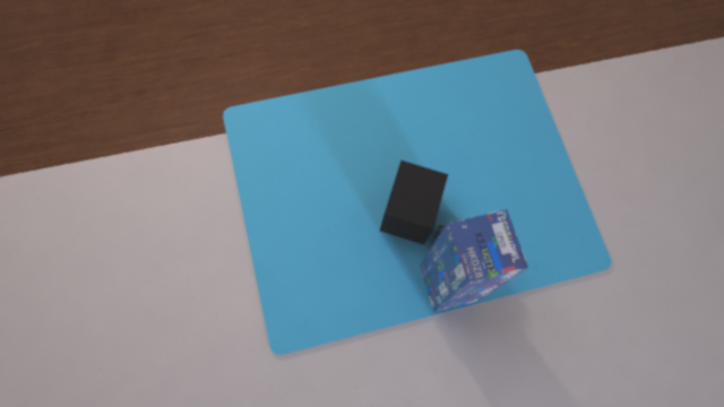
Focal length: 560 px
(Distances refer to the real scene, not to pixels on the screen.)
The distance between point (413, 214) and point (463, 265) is 5.6 inches.
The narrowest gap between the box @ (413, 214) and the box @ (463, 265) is 1.0 inches.
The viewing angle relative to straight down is 20 deg.
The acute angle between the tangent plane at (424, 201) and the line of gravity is 90 deg.
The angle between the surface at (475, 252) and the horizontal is 0 deg.
